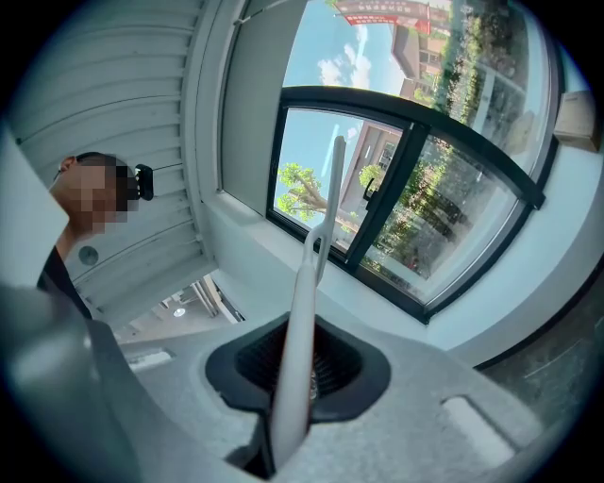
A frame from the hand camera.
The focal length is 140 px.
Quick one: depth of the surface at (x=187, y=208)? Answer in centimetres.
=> That's 138.9 cm.
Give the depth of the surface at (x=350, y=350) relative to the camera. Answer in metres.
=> The depth is 0.063 m.
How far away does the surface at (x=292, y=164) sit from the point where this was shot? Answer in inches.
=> Its depth is about 34.2 in.
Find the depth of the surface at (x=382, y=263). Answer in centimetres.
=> Its depth is about 80.0 cm.
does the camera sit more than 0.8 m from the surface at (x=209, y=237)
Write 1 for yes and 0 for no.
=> 1
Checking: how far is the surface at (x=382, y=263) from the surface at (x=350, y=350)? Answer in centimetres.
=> I'd say 86.7 cm.
